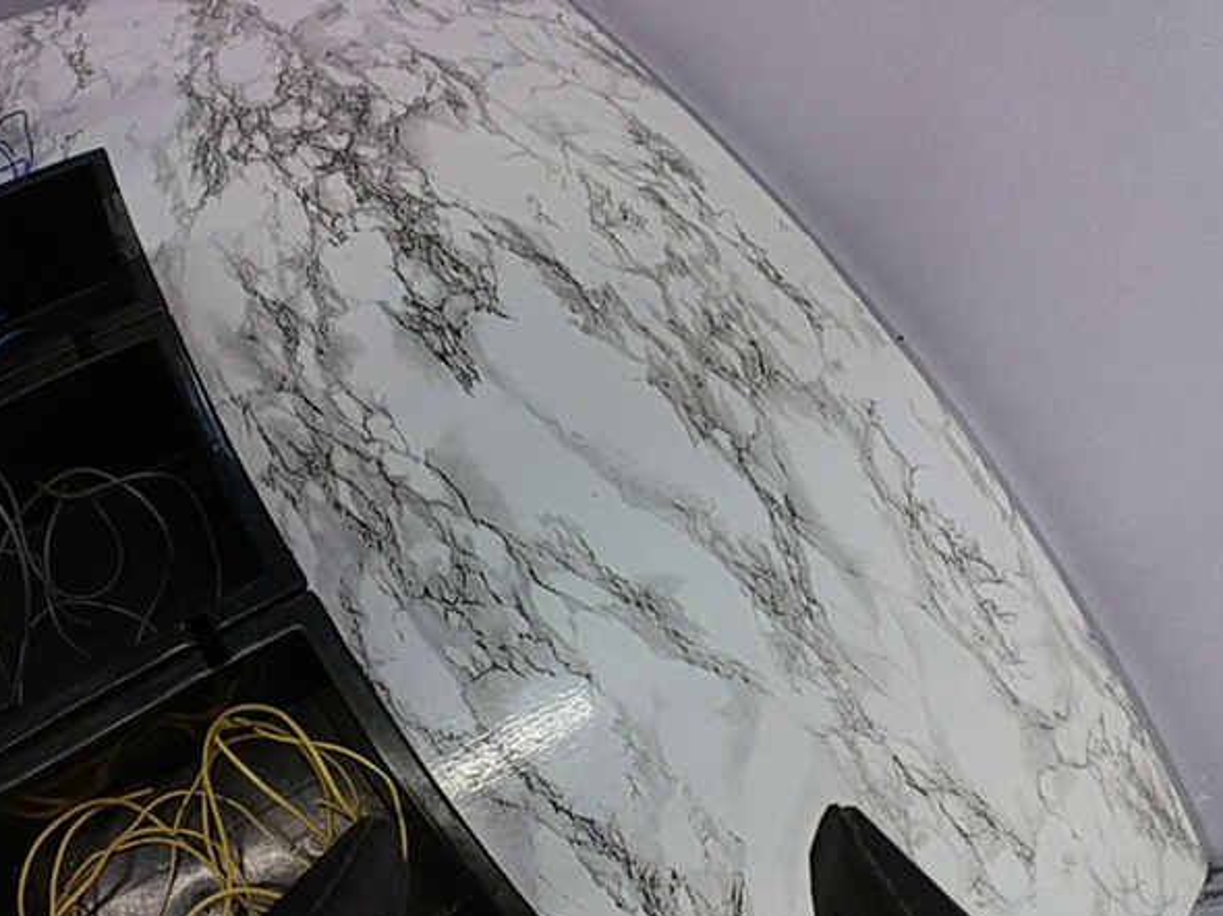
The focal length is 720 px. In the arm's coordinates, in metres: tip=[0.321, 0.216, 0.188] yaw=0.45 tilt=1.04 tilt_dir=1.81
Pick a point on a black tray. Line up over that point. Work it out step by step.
Black tray: pixel (287, 662)
Where the gripper would land: (487, 865)
Offset right in the image ≈ -0.061 m
Offset up in the image ≈ 0.054 m
Image right, in the arm's axes = (cos(yaw), sin(yaw)) = (cos(0.45), sin(0.45)) = (0.900, 0.435)
Image up, in the arm's axes = (-sin(yaw), cos(yaw)) = (-0.435, 0.900)
Move = offset right * image right + offset up * image up = -0.061 * (0.900, 0.435) + 0.054 * (-0.435, 0.900) = (-0.078, 0.022) m
Goal = tip + move = (0.321, 0.216) + (-0.078, 0.022) = (0.243, 0.238) m
Length of the move = sqrt((-0.078)^2 + 0.022^2) = 0.081 m
Lined up before moving (within 0.02 m)? 0.081 >= 0.02, so no
